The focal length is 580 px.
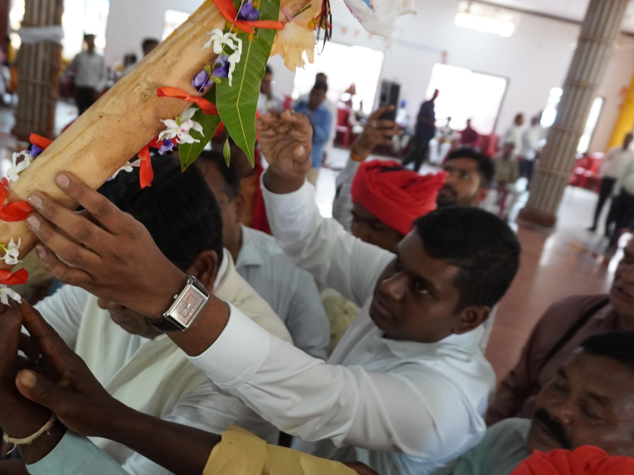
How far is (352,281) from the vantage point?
7.65 ft

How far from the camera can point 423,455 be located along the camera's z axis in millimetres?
1445

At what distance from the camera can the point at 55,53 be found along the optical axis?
8157mm

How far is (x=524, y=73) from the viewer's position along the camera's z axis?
1817 centimetres

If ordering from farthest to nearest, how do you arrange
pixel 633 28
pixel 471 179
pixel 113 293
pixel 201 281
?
pixel 633 28
pixel 471 179
pixel 201 281
pixel 113 293

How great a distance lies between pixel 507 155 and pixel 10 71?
37.8 feet

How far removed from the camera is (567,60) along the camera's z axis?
18.1m

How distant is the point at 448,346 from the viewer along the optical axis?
5.57 ft

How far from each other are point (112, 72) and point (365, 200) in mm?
13144

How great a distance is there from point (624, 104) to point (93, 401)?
2108 centimetres

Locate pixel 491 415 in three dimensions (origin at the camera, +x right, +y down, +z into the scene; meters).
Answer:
(0.70, 0.72, 2.38)

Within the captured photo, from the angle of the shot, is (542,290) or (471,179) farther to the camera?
(542,290)

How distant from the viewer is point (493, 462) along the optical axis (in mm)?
1635

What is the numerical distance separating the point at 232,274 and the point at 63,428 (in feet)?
1.96

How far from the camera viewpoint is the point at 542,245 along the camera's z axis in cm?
944

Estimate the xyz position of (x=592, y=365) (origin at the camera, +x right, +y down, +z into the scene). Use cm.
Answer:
(73, 34, 160)

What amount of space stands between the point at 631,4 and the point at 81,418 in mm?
15083

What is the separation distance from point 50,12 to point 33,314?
821cm

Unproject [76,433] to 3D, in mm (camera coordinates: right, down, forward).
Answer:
(-416, 340, 957)

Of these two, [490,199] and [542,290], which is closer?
[542,290]

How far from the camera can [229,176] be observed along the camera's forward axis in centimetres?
234

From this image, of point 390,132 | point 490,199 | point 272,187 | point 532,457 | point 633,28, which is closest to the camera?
point 532,457

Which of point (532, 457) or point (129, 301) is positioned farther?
point (532, 457)
